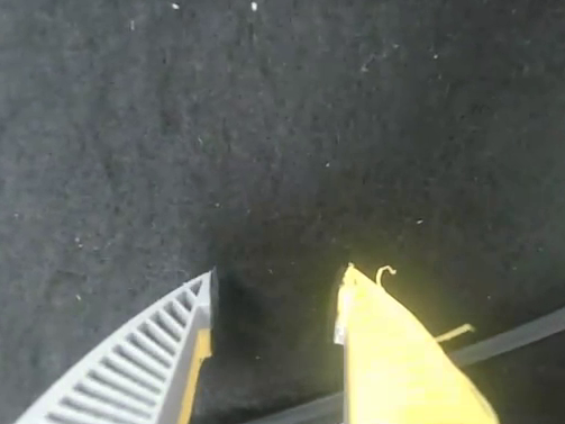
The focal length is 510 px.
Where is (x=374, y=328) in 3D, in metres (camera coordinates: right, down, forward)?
(0.018, 0.023, 0.103)

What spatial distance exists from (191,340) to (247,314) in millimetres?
28

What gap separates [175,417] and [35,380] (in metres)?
0.058

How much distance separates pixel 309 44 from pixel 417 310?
7.1 centimetres

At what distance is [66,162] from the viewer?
0.125 meters

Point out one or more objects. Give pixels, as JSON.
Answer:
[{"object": "black cord", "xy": [528, 332]}]

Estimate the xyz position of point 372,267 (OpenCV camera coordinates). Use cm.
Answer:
(2.3, 1.4, 12.9)

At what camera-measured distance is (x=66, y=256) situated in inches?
4.98

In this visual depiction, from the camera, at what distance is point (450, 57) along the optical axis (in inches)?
5.00

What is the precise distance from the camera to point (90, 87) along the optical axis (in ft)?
0.408

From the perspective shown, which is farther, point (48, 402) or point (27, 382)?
point (27, 382)

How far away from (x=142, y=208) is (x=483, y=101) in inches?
3.47

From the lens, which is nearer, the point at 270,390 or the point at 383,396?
the point at 383,396

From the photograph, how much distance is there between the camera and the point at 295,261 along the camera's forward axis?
128 millimetres

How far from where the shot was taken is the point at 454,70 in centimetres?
12.7

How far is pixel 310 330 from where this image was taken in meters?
0.129

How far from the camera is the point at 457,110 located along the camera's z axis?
12.8 centimetres
